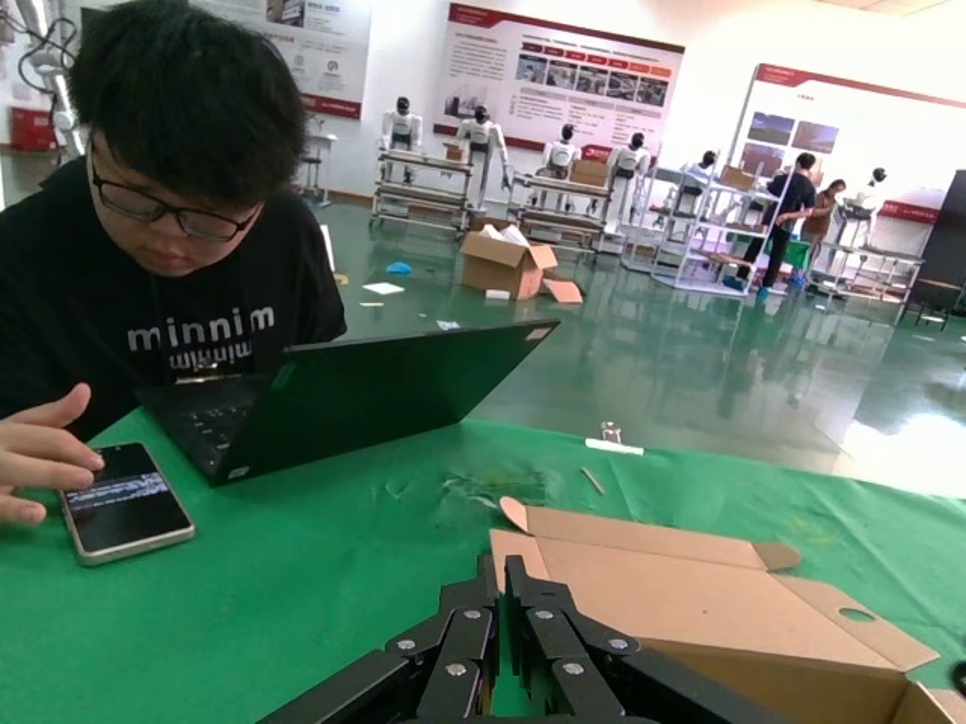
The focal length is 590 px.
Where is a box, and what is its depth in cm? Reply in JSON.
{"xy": [494, 263], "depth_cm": 428.2}
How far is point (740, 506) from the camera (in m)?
0.689
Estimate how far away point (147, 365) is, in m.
0.659
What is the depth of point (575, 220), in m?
5.553
